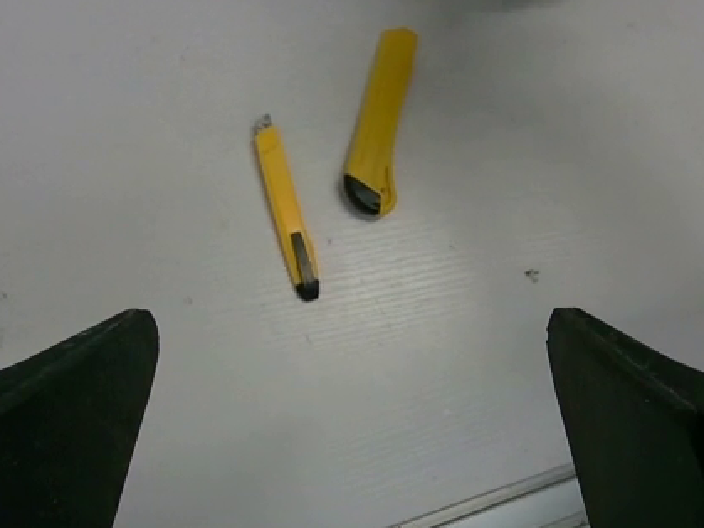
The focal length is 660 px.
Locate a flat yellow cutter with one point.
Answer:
[380, 123]

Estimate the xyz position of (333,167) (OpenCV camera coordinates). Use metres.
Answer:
(-0.011, -0.057, 0.387)

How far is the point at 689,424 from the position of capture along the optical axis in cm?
8.2

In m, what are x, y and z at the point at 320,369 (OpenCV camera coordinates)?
(-0.017, 0.058, 0.364)

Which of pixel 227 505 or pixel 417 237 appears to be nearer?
pixel 227 505

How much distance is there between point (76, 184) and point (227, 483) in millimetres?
177

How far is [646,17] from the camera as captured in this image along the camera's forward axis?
46.1cm

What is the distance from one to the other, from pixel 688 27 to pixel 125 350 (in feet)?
1.587

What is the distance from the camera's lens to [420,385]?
37.4 cm

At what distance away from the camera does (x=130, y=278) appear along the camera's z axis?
350 mm

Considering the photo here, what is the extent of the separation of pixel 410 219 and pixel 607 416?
0.284 meters

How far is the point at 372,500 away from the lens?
14.06 inches

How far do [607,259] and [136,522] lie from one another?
313mm

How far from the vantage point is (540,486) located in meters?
0.379

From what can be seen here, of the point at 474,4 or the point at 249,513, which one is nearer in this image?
the point at 249,513

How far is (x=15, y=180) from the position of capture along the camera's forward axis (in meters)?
0.346

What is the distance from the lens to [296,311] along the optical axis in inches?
14.43

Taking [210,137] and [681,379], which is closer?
[681,379]
